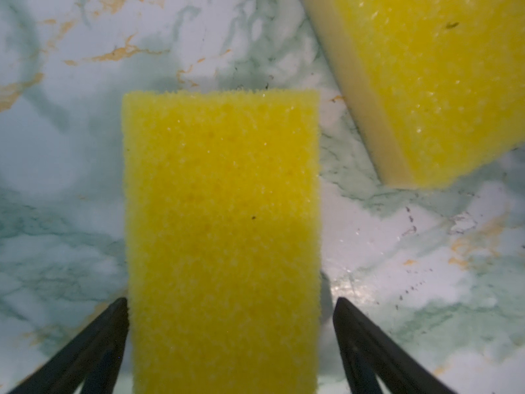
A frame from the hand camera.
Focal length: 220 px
Q1. In 3D, how far are the fingertips from the bright-yellow foam sponge at [221, 153]?
a. 63 millimetres
b. 214 millimetres
c. 116 millimetres
d. 34 millimetres
A1. a

Q2. How far must I translate sideways so my jaws align with the yellow sponge at [431, 63]?
a. right: 69 millimetres
b. left: 69 millimetres
A2. a

Q3. Ignoring left-right and up-down, how far ahead of the fingers along the approach axis is the yellow sponge at [431, 63]?
a. 10 millimetres
b. 21 millimetres
c. 42 millimetres
d. 5 millimetres
A3. b

